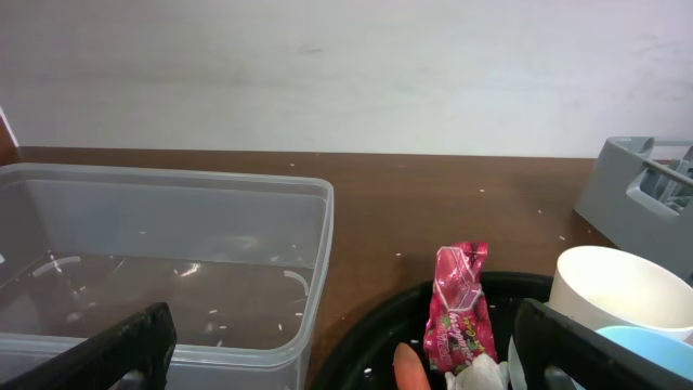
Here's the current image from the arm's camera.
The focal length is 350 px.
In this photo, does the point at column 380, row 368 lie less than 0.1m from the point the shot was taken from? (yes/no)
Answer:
No.
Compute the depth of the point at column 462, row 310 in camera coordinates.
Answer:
0.299m.
